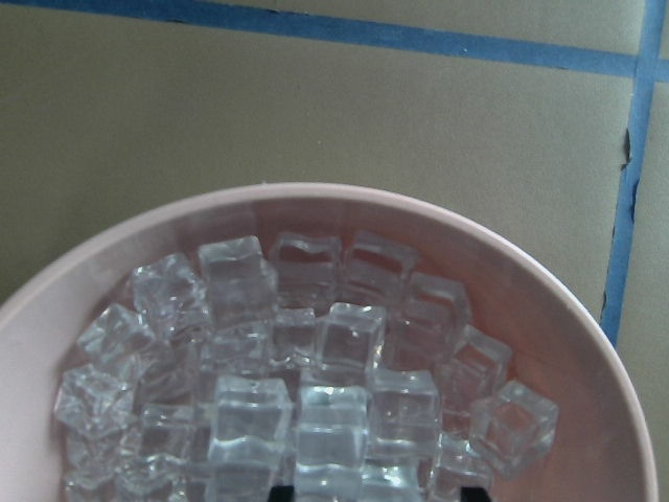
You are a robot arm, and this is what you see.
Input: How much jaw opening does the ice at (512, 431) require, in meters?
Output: Probably around 0.031 m.
